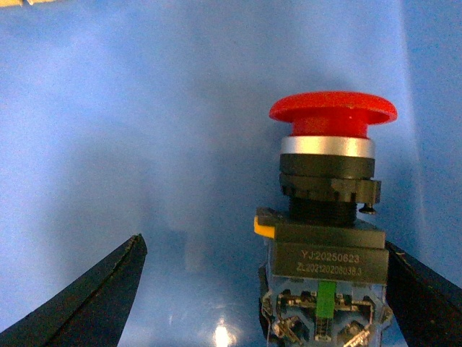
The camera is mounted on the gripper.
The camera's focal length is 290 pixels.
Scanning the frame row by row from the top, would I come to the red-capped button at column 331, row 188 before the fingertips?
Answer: yes
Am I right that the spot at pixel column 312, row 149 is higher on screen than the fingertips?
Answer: yes
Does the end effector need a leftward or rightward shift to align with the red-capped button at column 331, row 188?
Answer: right
